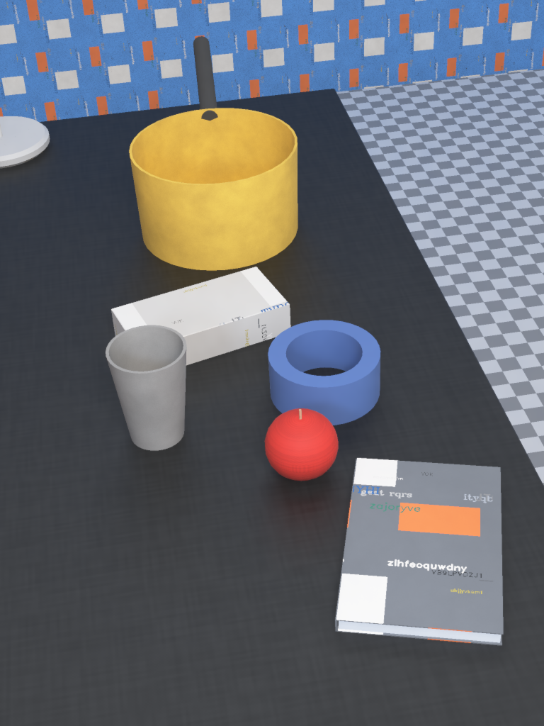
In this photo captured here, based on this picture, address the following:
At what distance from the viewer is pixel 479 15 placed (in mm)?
3683

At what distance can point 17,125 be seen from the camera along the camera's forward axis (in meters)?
1.654

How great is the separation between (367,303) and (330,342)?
0.128 m

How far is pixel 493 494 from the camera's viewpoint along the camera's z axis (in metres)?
1.020

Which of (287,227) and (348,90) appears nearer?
(287,227)

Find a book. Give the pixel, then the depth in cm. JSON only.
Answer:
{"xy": [423, 552], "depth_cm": 96.9}

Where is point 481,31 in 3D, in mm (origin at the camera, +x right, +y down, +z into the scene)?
(676, -1070, 3717)

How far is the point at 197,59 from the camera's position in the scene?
1.524 metres

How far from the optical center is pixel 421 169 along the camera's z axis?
3.314 metres

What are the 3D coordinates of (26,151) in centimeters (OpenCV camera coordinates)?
(-34.0, -29.3, 159.3)

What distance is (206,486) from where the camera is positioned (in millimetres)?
1066

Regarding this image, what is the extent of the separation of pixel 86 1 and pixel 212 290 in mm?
2462

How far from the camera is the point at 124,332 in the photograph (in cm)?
108.8

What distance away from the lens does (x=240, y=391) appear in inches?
46.25

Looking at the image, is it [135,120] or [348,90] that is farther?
[348,90]

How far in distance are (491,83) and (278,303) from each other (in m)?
2.760

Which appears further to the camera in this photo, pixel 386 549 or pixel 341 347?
pixel 341 347

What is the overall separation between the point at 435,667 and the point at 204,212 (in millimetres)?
617

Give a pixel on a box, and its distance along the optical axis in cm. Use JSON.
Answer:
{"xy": [213, 313], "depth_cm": 122.0}
